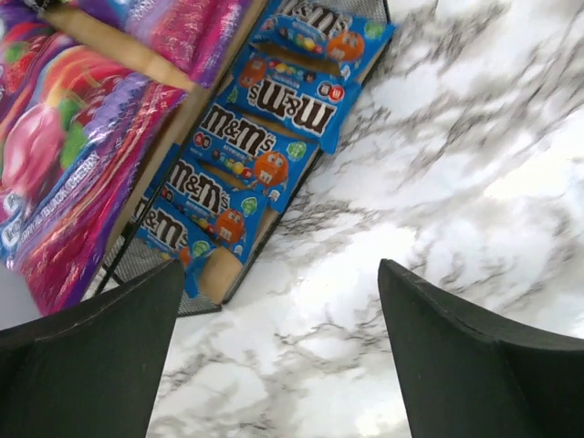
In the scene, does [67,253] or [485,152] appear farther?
[485,152]

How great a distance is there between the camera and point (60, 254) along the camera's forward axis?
0.581 feet

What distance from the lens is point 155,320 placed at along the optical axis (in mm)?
120

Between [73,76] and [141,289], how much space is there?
13.5cm

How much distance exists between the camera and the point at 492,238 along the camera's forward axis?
0.898 ft

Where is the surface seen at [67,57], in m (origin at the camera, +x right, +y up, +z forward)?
(-0.118, 0.086, 0.184)

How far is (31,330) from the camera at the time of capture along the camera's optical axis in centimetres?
7.7

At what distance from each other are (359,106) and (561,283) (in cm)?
21.2

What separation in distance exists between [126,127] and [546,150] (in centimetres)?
28.8

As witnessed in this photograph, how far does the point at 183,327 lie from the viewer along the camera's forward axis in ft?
1.204

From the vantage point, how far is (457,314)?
0.088 m

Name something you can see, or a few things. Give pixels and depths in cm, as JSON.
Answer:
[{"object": "shelf", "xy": [119, 47], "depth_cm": 18.5}]

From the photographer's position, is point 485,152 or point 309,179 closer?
point 485,152

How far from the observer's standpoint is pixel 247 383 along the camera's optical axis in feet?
1.097

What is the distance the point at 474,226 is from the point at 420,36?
0.172 metres

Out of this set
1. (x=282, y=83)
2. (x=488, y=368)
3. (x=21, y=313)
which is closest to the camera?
(x=488, y=368)

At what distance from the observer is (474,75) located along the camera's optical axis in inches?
11.48

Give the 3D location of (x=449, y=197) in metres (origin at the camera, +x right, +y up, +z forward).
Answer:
(0.125, 0.021, 0.288)
